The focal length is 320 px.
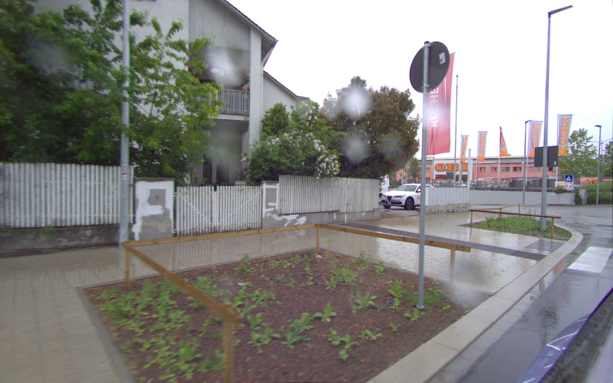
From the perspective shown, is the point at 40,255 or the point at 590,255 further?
the point at 590,255

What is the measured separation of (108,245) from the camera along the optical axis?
6525 millimetres

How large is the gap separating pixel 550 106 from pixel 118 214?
14.5 meters

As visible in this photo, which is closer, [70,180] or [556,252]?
[70,180]

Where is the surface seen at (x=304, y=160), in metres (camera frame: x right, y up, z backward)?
(0.06, 0.83, -10.02)

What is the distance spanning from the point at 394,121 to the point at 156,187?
330 inches

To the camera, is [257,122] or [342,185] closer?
[342,185]

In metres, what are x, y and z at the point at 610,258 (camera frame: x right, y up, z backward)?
(7.01, -1.53, -7.20)

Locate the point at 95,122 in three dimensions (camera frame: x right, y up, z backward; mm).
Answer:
(-4353, 1321, -6682)

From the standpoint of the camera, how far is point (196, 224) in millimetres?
7892

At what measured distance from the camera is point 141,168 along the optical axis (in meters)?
7.93

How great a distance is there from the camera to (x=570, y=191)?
35.0m

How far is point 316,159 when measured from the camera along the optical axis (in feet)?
33.1

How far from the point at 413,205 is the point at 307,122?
39.1 ft

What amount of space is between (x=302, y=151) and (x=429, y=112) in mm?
6264

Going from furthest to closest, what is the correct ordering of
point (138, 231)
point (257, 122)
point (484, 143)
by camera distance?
1. point (484, 143)
2. point (257, 122)
3. point (138, 231)

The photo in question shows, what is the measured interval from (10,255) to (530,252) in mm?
10797

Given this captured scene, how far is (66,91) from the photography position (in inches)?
240

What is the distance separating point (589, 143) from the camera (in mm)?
51715

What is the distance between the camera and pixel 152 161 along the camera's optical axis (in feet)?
28.6

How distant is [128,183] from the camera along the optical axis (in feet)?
22.4

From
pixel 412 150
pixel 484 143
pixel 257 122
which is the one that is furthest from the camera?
pixel 484 143

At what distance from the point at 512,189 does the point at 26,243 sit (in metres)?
48.6
